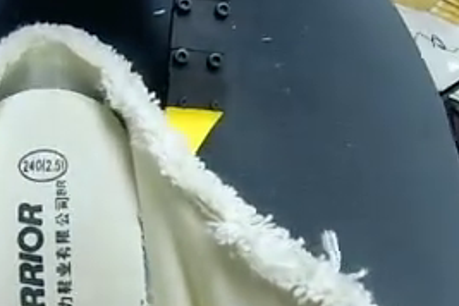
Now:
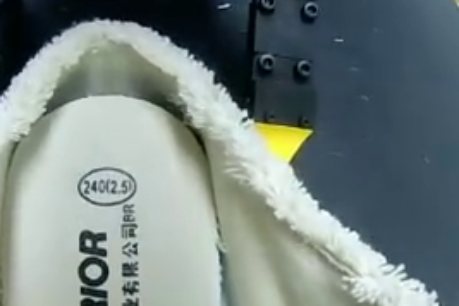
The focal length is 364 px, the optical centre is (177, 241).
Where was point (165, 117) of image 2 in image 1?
[94, 106]
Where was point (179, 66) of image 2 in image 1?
[104, 59]
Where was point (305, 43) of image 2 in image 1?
[218, 38]
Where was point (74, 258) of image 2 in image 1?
[14, 228]
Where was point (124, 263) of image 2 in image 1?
[57, 231]
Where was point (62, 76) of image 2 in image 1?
[7, 71]
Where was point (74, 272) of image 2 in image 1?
[14, 240]
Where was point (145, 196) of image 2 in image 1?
[75, 173]
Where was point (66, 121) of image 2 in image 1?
[9, 110]
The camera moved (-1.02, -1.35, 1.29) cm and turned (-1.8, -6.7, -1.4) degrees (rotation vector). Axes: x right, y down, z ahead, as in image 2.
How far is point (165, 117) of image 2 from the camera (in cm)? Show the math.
Match in image 1: (94, 106)
Lens distortion: too large to triangulate
Depth by eye ≈ 10.8 cm
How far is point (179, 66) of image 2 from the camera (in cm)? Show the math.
Match in image 1: (104, 59)
Lens distortion: too large to triangulate
Depth by eye ≈ 9.2 cm
